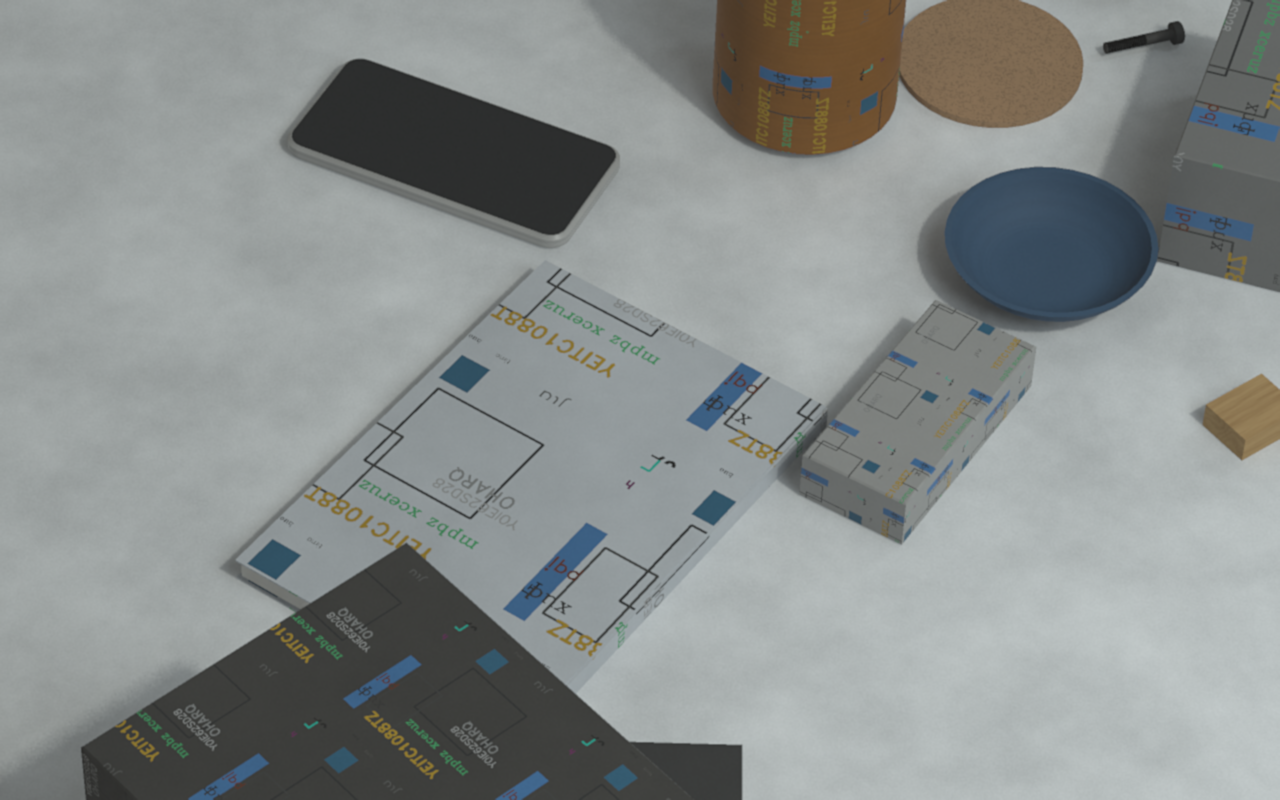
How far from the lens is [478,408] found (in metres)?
2.028

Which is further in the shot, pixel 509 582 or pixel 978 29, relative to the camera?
pixel 978 29

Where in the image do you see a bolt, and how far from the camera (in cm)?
(1150,38), 221.6 cm

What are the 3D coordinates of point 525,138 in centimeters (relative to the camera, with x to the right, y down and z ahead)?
(-5.4, -12.4, 215.4)

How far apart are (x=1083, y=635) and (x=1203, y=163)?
0.797ft

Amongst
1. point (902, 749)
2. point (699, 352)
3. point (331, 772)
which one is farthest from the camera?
point (699, 352)

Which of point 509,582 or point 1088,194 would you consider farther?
point 1088,194

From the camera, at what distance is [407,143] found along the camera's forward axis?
2.150 meters

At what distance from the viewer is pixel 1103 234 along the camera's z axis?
6.961 ft

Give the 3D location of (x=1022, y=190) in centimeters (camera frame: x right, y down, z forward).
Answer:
(17.9, -9.8, 212.9)

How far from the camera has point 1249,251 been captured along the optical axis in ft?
6.879

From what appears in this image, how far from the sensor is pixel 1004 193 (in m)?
2.127

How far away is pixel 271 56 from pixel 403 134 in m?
0.091

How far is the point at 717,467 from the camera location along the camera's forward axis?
2.008 meters

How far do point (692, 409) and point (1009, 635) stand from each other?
0.594ft

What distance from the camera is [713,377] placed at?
204.5cm

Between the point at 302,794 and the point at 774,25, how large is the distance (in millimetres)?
550

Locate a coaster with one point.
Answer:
[990,62]

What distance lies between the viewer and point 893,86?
2.160 m
